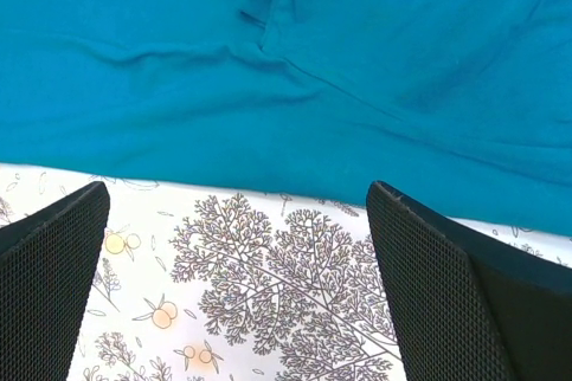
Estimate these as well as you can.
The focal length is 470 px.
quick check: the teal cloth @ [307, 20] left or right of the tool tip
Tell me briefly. For alignment with the teal cloth @ [307, 20], the direction of travel is right.
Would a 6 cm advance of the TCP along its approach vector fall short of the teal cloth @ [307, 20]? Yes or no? Yes
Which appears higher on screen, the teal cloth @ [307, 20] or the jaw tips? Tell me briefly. The teal cloth @ [307, 20] is higher in the photo.
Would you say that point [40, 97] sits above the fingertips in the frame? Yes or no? Yes.
